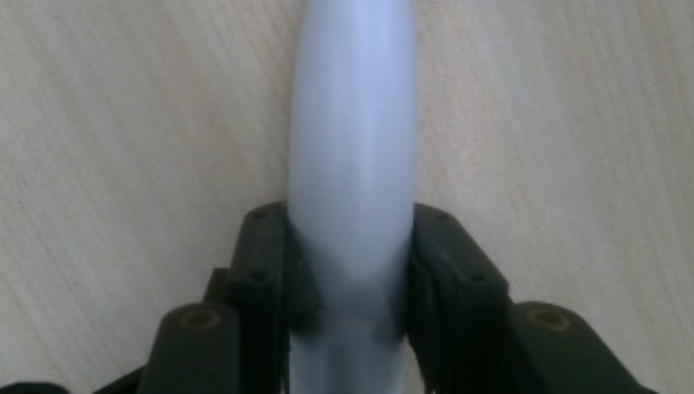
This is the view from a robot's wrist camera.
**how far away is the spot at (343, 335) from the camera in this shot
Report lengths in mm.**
85

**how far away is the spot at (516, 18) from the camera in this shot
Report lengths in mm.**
111

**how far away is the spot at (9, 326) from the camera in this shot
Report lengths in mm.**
108

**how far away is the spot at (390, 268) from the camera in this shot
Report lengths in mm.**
87

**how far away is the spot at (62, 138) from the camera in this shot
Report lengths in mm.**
102

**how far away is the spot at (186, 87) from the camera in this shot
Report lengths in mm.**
104

